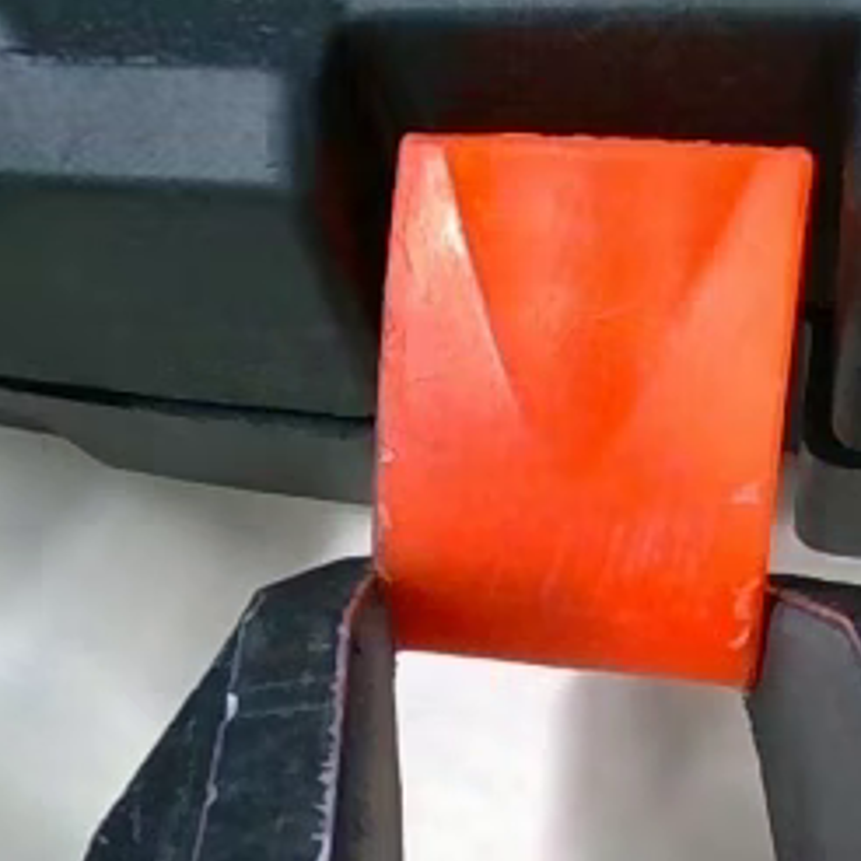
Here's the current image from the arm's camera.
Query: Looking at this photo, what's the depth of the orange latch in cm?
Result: 9.4 centimetres
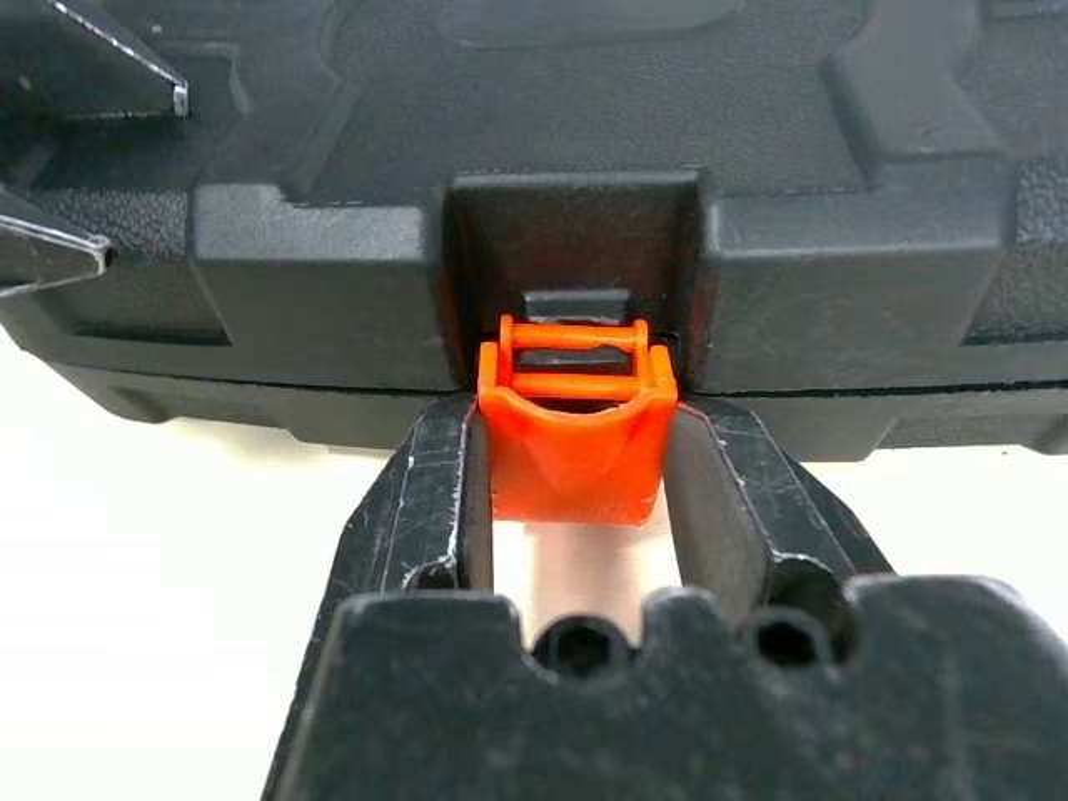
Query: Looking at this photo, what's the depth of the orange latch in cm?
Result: 10.0 centimetres
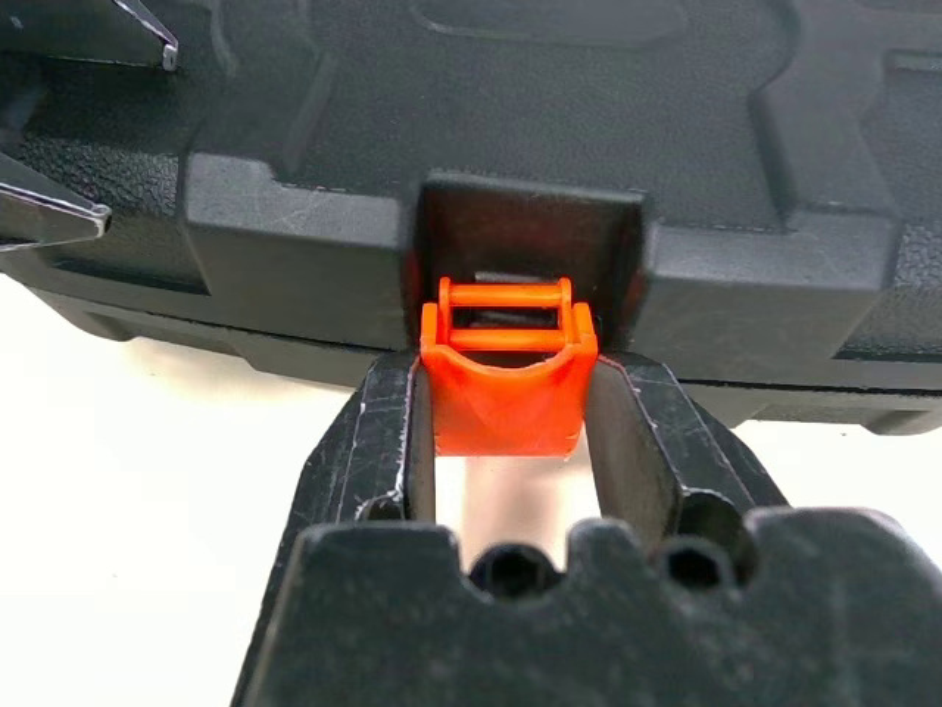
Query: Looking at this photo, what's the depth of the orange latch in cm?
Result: 10.1 centimetres
